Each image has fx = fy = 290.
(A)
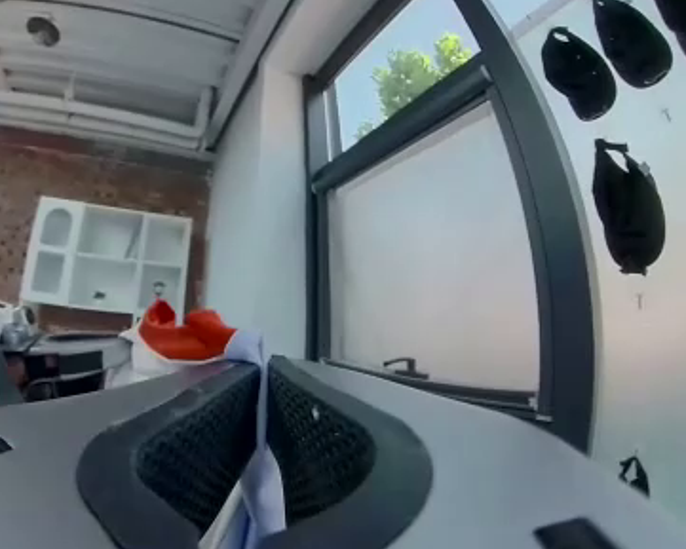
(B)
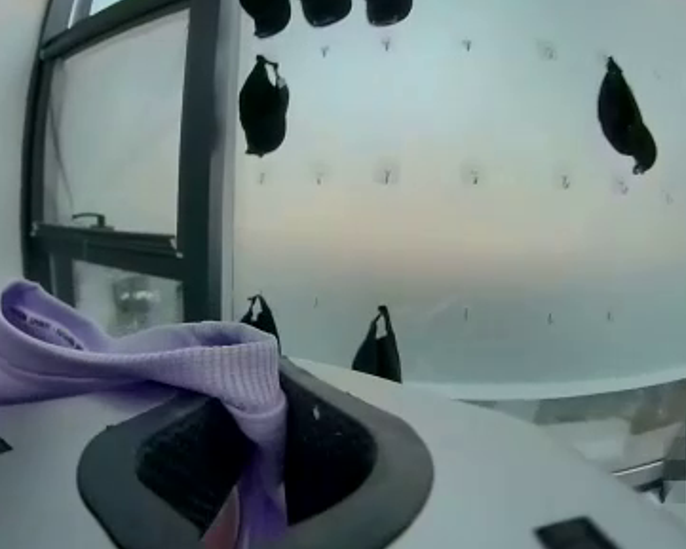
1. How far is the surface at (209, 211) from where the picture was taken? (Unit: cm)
59.2
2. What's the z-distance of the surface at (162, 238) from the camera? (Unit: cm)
64.4
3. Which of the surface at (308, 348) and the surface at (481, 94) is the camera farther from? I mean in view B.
surface at (308, 348)
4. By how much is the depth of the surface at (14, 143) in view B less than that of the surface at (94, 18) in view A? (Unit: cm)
25.4
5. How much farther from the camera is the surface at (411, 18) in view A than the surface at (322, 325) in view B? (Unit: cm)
14.6
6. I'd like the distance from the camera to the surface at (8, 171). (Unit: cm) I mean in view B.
58.6
